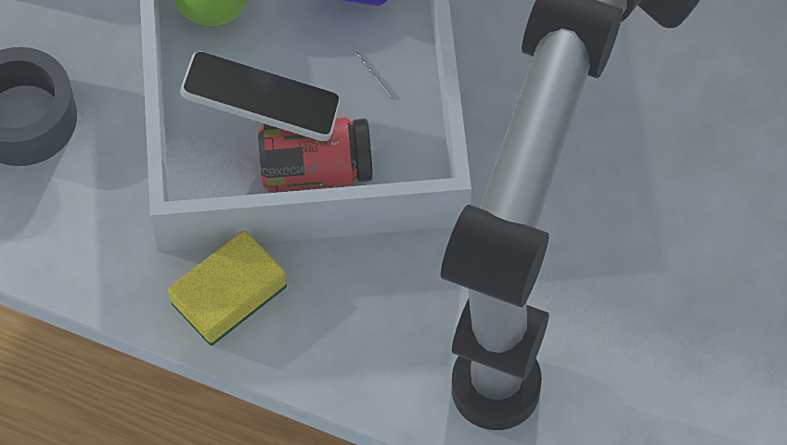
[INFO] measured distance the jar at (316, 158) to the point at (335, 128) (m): 0.03
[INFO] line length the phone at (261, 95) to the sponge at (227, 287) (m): 0.19
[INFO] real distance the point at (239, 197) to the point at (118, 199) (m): 0.15
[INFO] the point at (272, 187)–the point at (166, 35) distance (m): 0.22
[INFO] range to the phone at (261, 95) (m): 2.20
